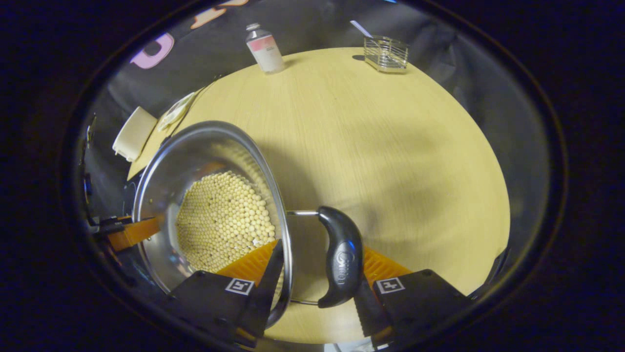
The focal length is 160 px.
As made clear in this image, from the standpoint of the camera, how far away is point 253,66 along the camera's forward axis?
1.217 feet

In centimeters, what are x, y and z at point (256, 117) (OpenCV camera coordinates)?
(-9.8, -12.3, 24.0)

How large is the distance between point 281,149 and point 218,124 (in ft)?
0.297

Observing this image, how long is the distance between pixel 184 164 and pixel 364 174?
0.826 ft

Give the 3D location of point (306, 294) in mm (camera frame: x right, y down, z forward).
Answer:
(-7, 140, 127)

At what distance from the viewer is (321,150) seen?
0.621 ft

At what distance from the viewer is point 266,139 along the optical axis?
21.5cm

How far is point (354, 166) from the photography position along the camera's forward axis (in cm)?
17.4

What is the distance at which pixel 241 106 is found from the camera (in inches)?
10.44

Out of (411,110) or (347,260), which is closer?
(347,260)

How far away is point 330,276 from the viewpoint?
0.089m

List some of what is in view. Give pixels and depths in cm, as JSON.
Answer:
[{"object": "pot", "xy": [210, 205], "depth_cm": 18.7}]

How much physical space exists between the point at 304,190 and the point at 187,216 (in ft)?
0.660

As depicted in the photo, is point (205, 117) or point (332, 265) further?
point (205, 117)

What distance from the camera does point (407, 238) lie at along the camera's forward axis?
13.2 cm

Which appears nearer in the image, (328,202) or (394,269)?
(394,269)

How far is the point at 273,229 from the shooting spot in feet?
0.515

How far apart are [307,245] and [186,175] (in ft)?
0.719
